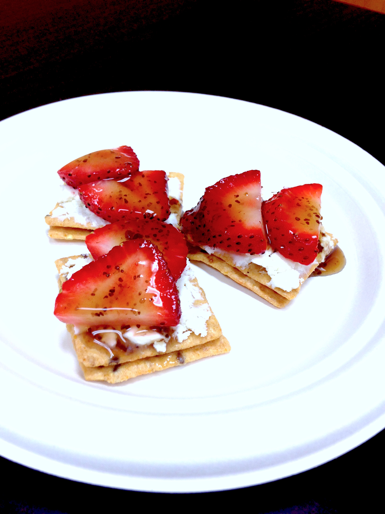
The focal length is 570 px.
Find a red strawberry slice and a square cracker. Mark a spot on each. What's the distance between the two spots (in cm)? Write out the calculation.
Red strawberry slice: pixel (121, 289), depth ~ 17.9 cm
Square cracker: pixel (133, 352), depth ~ 18.3 cm
Difference in the image plane ~ 2.1 cm
Depth difference = 18.3 - 17.9 = 0.4 cm
Straight-line distance = sqrt(difference in the image plane**2 + depth difference**2) = sqrt(2.1**2 + 0.4**2) = 2.1 cm
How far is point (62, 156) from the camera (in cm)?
25.6
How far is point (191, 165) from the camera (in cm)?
26.2
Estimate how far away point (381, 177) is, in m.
0.245
